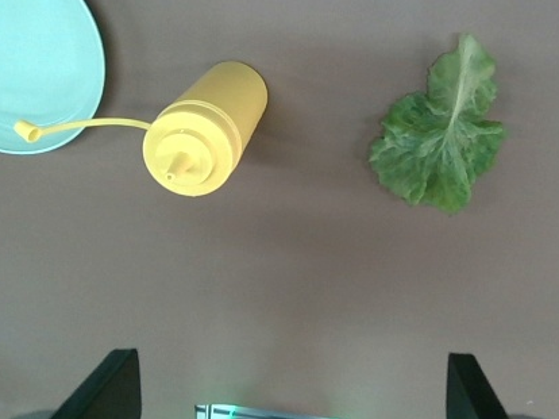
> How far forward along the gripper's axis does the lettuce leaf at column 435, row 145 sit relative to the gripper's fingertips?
Roughly 34 centimetres.
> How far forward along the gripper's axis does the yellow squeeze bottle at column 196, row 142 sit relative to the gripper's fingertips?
Roughly 18 centimetres.
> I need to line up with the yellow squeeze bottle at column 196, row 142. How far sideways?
Left 8 centimetres.
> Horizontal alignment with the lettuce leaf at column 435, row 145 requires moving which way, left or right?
Right.
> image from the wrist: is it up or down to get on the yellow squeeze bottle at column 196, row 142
Up.
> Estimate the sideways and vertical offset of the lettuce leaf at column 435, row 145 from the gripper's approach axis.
Right 11 centimetres, up 5 centimetres.
